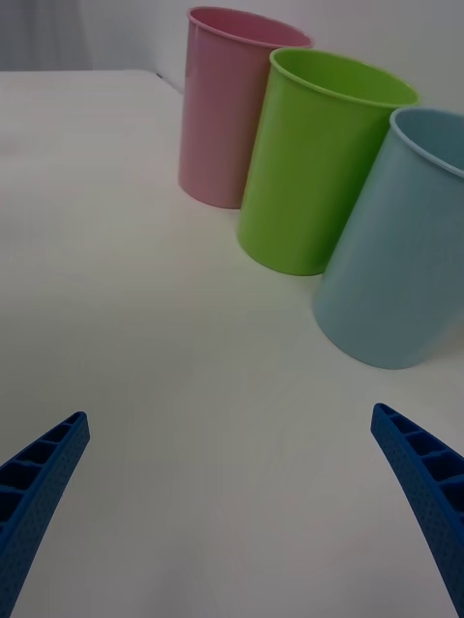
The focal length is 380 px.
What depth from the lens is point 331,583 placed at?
0.273 m

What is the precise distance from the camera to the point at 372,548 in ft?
0.965

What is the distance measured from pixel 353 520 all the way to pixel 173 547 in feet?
0.477

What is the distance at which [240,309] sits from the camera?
44.3 cm

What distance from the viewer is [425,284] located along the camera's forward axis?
33.4cm

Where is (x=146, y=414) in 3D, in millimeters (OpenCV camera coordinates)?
(-72, 91, 336)

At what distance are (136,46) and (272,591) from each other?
3.898ft

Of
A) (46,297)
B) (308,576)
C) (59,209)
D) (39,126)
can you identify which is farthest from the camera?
(39,126)

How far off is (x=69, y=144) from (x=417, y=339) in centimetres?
60.3

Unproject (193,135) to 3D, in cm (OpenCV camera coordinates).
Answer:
(-4.8, -24.5, 52.6)

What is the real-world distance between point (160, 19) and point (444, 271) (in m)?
0.926

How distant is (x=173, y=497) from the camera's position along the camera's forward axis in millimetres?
294

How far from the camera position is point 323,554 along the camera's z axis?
285 millimetres

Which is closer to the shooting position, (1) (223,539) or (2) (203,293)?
(1) (223,539)

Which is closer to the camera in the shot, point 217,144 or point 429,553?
point 429,553

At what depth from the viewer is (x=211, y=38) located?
0.431 m

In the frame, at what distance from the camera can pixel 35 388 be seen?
33.3cm

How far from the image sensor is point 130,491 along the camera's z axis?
29.1cm

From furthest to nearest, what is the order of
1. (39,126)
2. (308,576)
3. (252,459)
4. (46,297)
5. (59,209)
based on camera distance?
(39,126), (59,209), (46,297), (252,459), (308,576)

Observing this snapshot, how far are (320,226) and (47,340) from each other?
1.055ft

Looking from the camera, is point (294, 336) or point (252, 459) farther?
point (294, 336)

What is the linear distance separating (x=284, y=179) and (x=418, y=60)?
26.5 cm

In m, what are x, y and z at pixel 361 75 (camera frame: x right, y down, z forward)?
(0.161, -0.287, 0.455)
